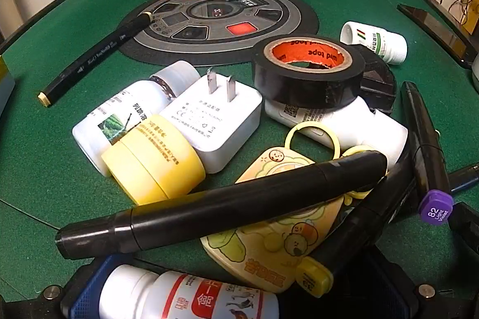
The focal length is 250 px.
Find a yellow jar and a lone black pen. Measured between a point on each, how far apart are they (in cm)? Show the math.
Yellow jar: at (157, 165), depth ≈ 10.3 cm
Lone black pen: at (95, 54), depth ≈ 21.0 cm
Offset in the image plane ≈ 15.6 cm
Depth offset = 21.0 − 10.3 = 10.7 cm
Total distance = √(offset in the image plane² + depth offset²) = √(15.6² + 10.7²) = 18.9 cm
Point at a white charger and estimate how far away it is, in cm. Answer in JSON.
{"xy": [214, 120], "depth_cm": 12.1}
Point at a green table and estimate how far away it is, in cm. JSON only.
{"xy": [46, 181], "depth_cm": 14.8}
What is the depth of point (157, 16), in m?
0.251
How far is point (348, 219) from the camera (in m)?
0.092
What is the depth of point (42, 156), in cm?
16.0
